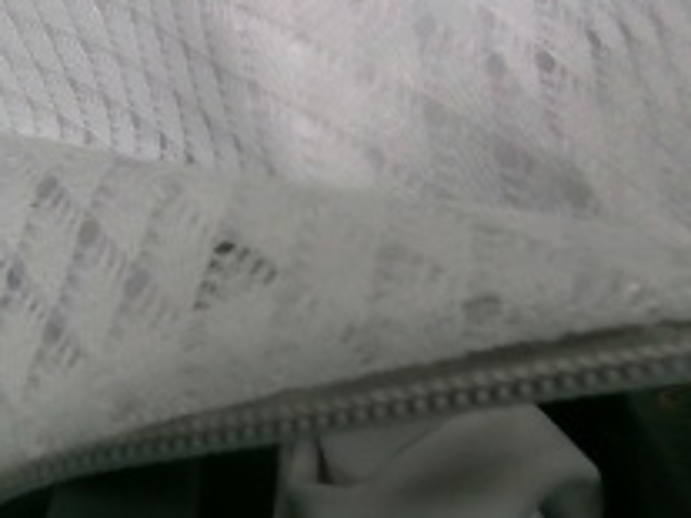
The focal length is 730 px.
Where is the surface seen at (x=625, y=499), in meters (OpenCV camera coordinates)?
(0.024, 0.021, 0.064)

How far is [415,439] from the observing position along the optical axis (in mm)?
75

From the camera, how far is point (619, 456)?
0.217ft

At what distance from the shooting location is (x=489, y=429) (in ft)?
0.241

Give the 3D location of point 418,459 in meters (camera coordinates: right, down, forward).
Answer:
(0.007, 0.020, 0.073)

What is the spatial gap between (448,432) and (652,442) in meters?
0.019

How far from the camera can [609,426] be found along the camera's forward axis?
69 millimetres

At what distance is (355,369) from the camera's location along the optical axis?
0.223 feet

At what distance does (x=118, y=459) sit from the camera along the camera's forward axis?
63 mm

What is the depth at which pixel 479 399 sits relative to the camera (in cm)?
6.6

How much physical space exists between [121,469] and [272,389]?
0.60 inches

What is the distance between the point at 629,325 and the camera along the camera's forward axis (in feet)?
0.216

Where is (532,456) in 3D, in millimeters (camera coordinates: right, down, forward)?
(18, 19, 70)

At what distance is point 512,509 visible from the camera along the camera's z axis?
0.068 m

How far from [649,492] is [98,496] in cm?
4.5
